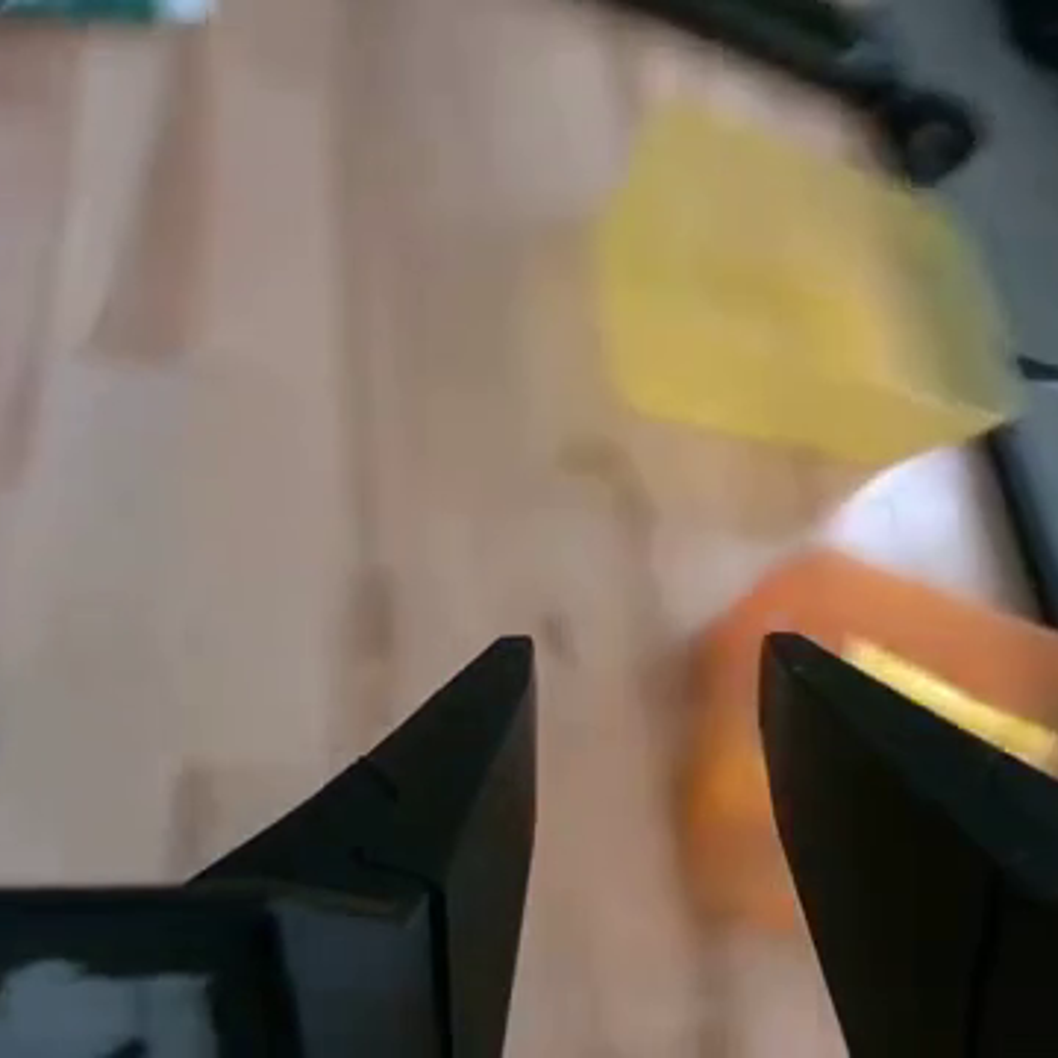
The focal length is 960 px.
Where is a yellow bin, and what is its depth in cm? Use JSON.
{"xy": [800, 321], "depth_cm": 49.1}
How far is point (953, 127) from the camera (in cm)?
61.1
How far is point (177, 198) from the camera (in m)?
0.34
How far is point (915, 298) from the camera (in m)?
0.50
